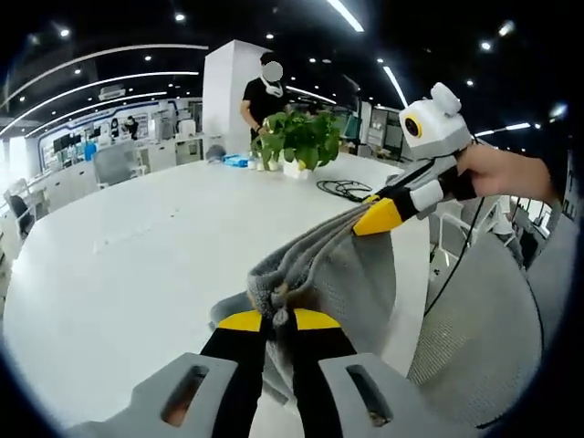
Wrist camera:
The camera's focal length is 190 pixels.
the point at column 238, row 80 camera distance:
2.927 m.
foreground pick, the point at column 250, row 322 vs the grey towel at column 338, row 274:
The point at column 250, row 322.
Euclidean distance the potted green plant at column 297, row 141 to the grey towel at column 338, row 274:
0.664 m.
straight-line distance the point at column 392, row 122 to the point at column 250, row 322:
6.628 m.
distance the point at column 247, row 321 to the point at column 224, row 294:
0.207 m.
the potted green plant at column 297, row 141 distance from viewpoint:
0.710 m.
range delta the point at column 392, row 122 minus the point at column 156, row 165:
2.586 m.
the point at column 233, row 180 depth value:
0.759 m.
